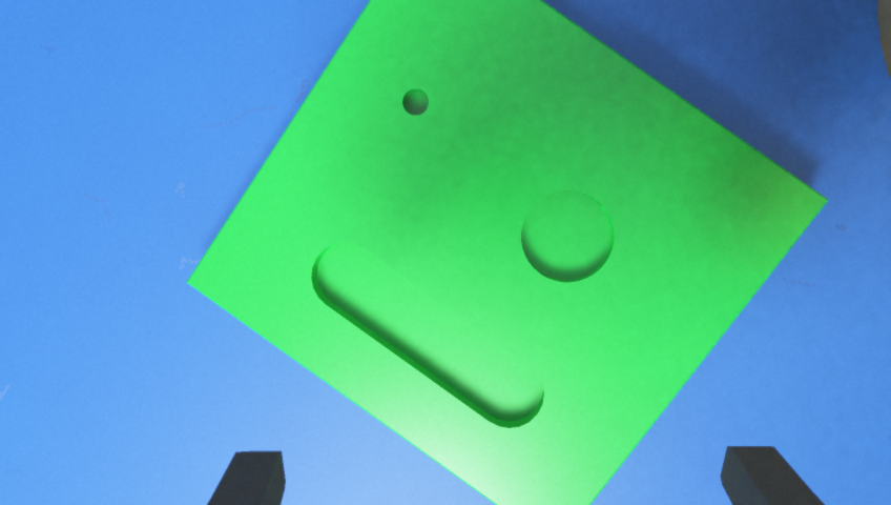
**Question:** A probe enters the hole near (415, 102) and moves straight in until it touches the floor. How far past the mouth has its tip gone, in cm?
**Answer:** 0.5 cm

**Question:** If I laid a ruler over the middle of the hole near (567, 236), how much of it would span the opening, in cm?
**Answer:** 2.0 cm

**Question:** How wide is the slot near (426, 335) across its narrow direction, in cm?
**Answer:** 1.6 cm

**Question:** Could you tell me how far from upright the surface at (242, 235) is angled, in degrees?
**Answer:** 90 deg

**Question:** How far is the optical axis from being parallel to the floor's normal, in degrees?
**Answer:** 7 deg

